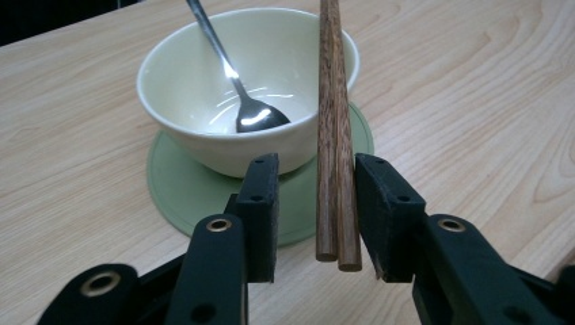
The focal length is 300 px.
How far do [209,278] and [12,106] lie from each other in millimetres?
320

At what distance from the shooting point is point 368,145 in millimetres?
204

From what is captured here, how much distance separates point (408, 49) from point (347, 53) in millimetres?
148

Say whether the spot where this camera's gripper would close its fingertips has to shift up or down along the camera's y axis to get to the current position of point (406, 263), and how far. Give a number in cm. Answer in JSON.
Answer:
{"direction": "down", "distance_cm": 1.9}

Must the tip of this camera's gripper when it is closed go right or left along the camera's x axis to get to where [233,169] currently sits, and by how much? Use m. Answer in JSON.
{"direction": "left", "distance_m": 0.038}

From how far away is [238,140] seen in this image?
0.128 m

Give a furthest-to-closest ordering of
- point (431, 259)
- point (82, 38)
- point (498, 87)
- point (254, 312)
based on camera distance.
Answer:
1. point (82, 38)
2. point (498, 87)
3. point (254, 312)
4. point (431, 259)

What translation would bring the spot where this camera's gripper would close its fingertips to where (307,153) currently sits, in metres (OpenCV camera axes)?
(0.001, -0.012, 0.047)

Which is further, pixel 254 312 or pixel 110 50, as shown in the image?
pixel 110 50

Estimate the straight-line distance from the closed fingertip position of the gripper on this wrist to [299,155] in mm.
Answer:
42

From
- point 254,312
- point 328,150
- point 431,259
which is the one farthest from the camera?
point 254,312

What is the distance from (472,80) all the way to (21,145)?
1.218 feet

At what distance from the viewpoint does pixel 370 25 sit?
12.32 inches

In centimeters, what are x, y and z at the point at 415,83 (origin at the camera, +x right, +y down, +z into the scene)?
(10.8, -6.8, 24.9)

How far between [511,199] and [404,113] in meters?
0.091

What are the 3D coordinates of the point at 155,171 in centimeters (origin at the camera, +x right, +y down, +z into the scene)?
(-9.1, 0.6, 20.2)

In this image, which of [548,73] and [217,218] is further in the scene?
[548,73]

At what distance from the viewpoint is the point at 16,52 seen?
321 millimetres

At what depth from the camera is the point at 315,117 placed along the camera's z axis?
117 millimetres

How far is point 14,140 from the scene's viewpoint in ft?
0.773

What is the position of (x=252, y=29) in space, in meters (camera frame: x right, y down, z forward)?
(-0.024, -0.093, 0.204)

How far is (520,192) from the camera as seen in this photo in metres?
0.179

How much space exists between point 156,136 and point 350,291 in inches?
6.82

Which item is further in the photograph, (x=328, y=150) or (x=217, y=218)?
(x=328, y=150)

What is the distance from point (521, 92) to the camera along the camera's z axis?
0.767 feet

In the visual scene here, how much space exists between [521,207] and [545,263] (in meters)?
0.033

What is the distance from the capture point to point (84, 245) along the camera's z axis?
0.175 metres
